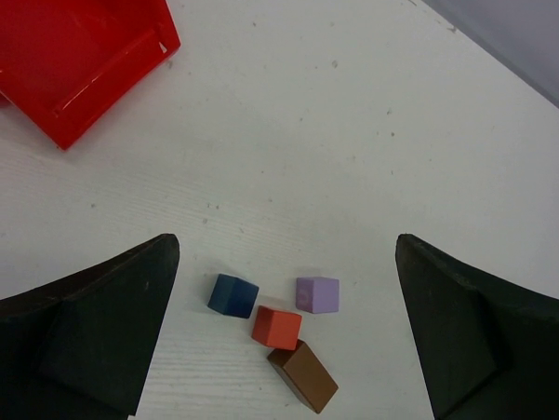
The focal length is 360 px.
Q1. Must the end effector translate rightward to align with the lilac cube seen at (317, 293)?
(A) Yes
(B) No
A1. (A) Yes

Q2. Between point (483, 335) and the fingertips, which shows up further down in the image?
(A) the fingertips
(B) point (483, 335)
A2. (B) point (483, 335)

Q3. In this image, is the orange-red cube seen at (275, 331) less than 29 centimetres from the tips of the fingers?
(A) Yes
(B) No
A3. (A) Yes

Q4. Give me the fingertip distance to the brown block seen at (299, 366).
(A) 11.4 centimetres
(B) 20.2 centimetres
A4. (B) 20.2 centimetres

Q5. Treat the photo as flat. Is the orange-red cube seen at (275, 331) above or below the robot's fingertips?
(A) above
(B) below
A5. (B) below

